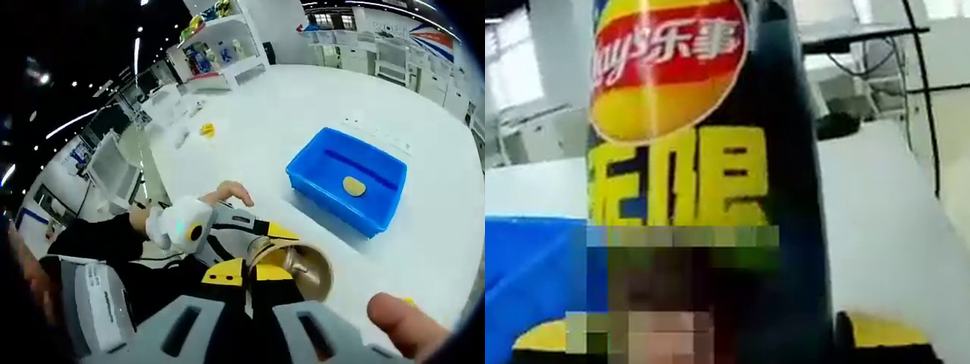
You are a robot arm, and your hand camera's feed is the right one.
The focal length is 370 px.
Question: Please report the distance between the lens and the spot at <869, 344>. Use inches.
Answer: 3.4in.

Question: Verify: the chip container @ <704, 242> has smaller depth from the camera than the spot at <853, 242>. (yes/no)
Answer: Yes.

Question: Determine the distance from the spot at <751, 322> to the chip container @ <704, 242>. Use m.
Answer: 0.020m.

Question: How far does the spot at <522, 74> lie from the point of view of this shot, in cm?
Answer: 449.0cm.

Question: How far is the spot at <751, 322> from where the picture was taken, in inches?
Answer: 2.9in.

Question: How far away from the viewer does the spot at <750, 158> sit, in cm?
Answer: 7.7cm.

